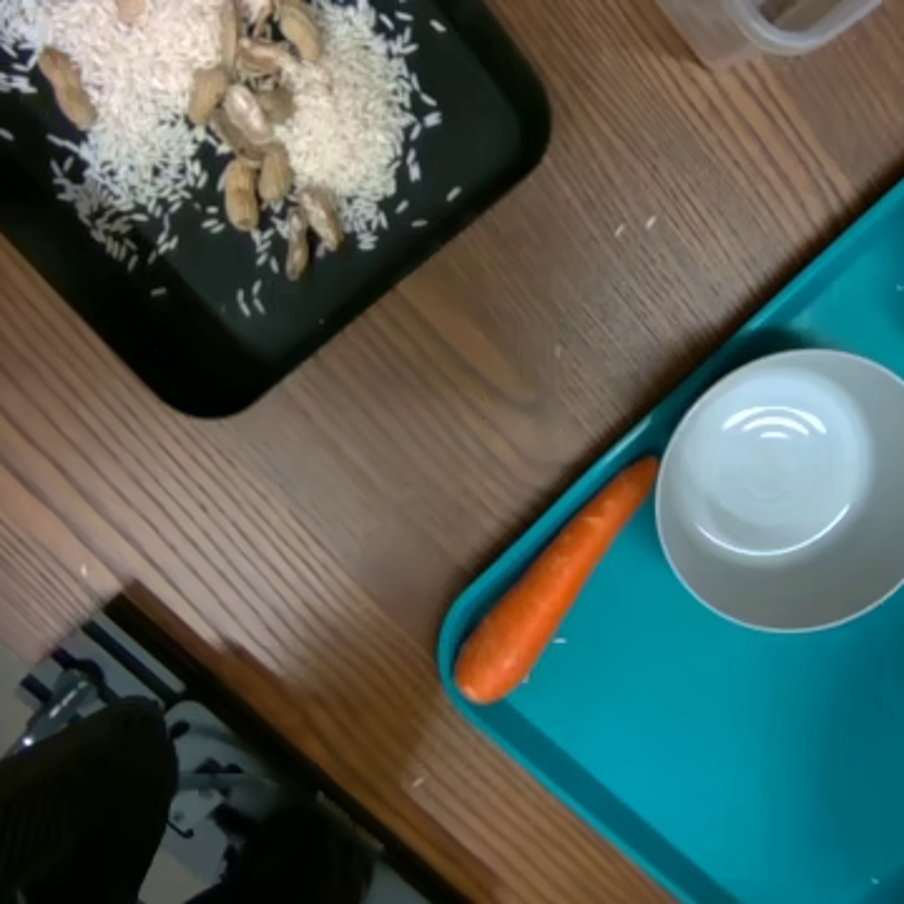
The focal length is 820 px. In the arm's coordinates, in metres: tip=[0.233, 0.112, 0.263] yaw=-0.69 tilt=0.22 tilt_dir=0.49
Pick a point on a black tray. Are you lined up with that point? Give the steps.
Black tray: at (212, 355)
Going straight down, the gripper lands at: (508, 375)
Offset right in the image ≈ -0.126 m
Offset up in the image ≈ 0.009 m
Image right, in the arm's axes = (cos(yaw), sin(yaw)) = (cos(-0.69), sin(-0.69)) = (0.771, -0.637)
Image up, in the arm's axes = (-sin(yaw), cos(yaw)) = (0.637, 0.771)
Move = offset right × image right + offset up × image up = -0.126 × (0.771, -0.637) + 0.009 × (0.637, 0.771) = (-0.091, 0.087) m
New position = tip + move = (0.233, 0.112) + (-0.091, 0.087) = (0.142, 0.199) m
Length of the move = √((-0.091)² + 0.087²) = 0.126 m
Lined up (within 0.02 m)? 0.126 ≥ 0.02, so no
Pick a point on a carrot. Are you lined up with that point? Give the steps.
Carrot: at (505, 644)
Going straight down, the gripper lands at: (508, 375)
Offset right in the image ≈ -0.002 m
Offset up in the image ≈ -0.115 m
Image right, in the arm's axes = (cos(yaw), sin(yaw)) = (cos(-0.69), sin(-0.69)) = (0.771, -0.637)
Image up, in the arm's axes = (-sin(yaw), cos(yaw)) = (0.637, 0.771)
Move = offset right × image right + offset up × image up = -0.002 × (0.771, -0.637) + (-0.115) × (0.637, 0.771) = (-0.075, -0.087) m
New position = tip + move = (0.233, 0.112) + (-0.075, -0.087) = (0.158, 0.025) m
Length of the move = √((-0.075)² + (-0.087)²) = 0.115 m
Lined up (within 0.02 m)? 0.115 ≥ 0.02, so no
